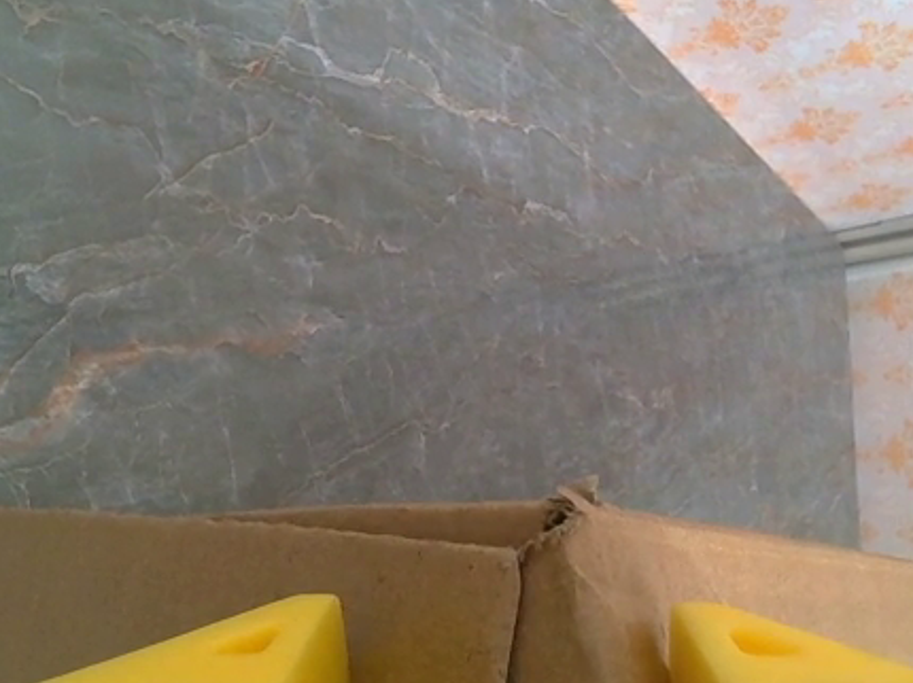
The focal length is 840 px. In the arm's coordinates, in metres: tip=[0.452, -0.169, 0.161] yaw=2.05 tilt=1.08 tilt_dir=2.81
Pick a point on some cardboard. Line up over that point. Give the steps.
Cardboard: at (508, 622)
Spot straight below the gripper: (501, 641)
Error right in the picture ≈ -0.008 m
Error up in the picture ≈ 0.003 m
Picture right, in the arm's axes = (cos(yaw), sin(yaw)) = (cos(2.05), sin(2.05)) = (-0.461, 0.887)
Picture up, in the arm's axes = (-sin(yaw), cos(yaw)) = (-0.887, -0.461)
Move = error right · picture right + error up · picture up = -0.008 · (-0.461, 0.887) + 0.003 · (-0.887, -0.461) = (0.001, -0.008) m
Target = tip + move = (0.452, -0.169) + (0.001, -0.008) = (0.453, -0.177) m
Length of the move = √(0.001² + (-0.008)²) = 0.008 m
Lined up to begin with (within 0.02 m)? 0.008 < 0.02, so yes
